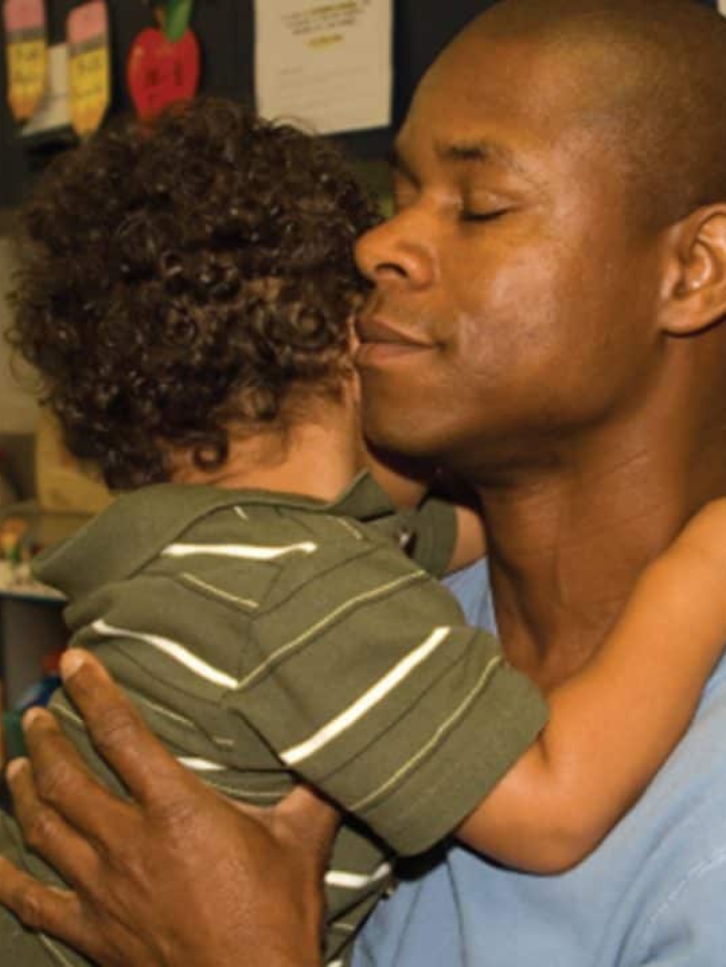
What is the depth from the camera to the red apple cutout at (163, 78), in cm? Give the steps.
Edge pixels: (155, 27), (155, 115)
Real size across the line of sight ~ 10.3 cm
Apparent size = 115 - 27 = 88 px
Focal length ~ 1250 px
Distance = focal length * real size / apparent size = 1250 * 10.3 / 88 = 146.3 cm
